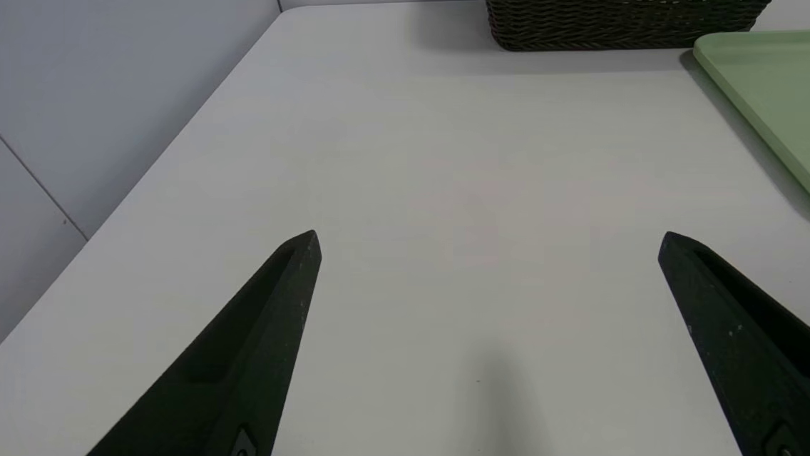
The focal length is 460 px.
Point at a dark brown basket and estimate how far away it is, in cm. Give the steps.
Pixel: (536, 23)
Edge pixels: (490, 24), (753, 24)
Apparent size = 753 - 490 = 263 px
Physical size ≈ 23.7 cm
Distance from the camera = focal length * physical size / apparent size = 460 * 23.7 / 263 = 41.5 cm
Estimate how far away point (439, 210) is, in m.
0.27
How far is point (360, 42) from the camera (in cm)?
47.0
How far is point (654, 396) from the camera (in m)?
0.18
